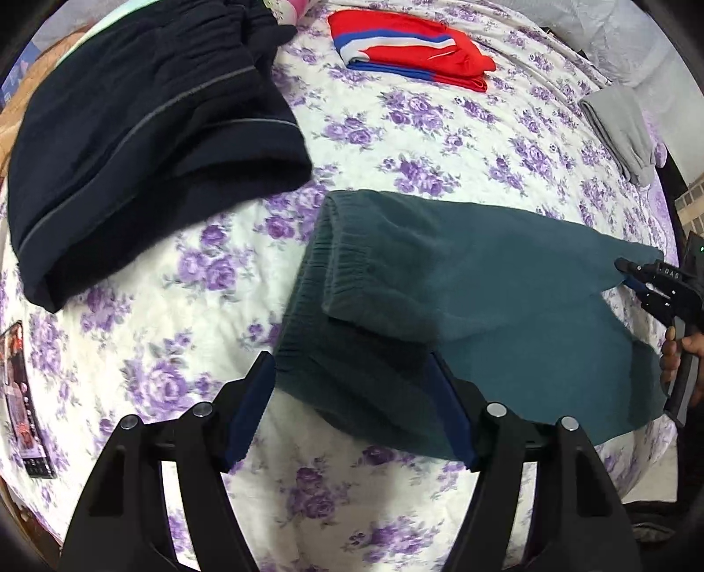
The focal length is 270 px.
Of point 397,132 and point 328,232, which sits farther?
point 397,132

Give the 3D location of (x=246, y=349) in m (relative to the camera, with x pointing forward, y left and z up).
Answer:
(0.148, 0.060, -0.035)

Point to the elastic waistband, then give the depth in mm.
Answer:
[348, 264], 145 mm

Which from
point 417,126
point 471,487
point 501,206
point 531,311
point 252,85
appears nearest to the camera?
point 252,85

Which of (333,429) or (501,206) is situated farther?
(501,206)

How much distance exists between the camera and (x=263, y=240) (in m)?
0.17

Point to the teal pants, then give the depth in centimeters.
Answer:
[462, 282], 16.6 centimeters

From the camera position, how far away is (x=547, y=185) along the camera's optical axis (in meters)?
0.24

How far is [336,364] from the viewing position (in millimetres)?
142

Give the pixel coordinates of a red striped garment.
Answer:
[409,49]

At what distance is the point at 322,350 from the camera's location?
142mm

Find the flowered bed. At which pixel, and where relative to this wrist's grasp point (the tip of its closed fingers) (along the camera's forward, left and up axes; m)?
(211,273), offset (0.019, 0.083, 0.045)

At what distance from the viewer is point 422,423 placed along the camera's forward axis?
0.14 m

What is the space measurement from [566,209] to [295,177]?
300 millimetres

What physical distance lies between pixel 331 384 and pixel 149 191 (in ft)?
0.50

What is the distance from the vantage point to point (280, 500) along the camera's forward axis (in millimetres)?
123

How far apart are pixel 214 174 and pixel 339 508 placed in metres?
0.22

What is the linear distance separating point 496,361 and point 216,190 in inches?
8.40

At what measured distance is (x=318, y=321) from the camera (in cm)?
14.5

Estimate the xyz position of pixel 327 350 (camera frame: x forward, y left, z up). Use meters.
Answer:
(0.143, 0.012, -0.032)

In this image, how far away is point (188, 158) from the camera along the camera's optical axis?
12.1cm
